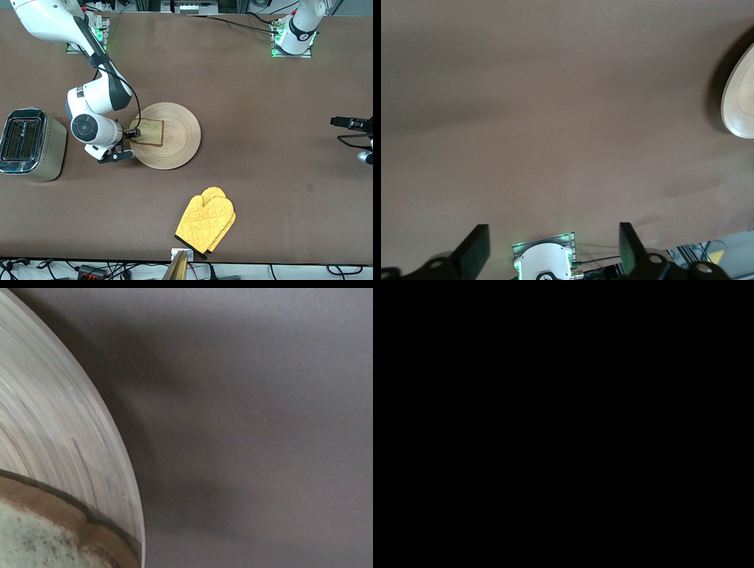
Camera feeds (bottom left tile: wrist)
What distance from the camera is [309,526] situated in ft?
0.775

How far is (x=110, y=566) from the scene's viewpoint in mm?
183

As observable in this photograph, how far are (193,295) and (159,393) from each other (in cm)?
4.9

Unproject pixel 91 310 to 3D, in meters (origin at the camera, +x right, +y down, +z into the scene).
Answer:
(-0.046, -0.057, 0.205)

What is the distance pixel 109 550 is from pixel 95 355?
0.096 m

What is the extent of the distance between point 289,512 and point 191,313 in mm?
119

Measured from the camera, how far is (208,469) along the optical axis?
0.747ft

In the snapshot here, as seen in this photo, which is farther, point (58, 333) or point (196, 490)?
point (196, 490)

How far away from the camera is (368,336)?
207mm

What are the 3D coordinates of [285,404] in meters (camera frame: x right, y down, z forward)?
(0.049, -0.011, 0.217)

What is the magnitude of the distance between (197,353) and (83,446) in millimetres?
71

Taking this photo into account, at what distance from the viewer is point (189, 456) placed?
226mm

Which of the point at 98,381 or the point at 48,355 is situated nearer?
the point at 48,355

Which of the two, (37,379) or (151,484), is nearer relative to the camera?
(37,379)

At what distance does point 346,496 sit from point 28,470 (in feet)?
0.553

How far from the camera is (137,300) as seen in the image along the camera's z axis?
20.3 centimetres

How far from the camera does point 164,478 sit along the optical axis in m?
0.230

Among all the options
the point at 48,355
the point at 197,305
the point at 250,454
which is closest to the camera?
the point at 48,355

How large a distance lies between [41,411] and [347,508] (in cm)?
16.8

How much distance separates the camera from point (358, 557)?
0.242 metres

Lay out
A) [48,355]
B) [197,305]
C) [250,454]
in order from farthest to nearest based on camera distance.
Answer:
[250,454]
[197,305]
[48,355]

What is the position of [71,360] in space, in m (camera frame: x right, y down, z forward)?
(-0.047, -0.028, 0.172)

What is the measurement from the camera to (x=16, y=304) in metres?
0.168
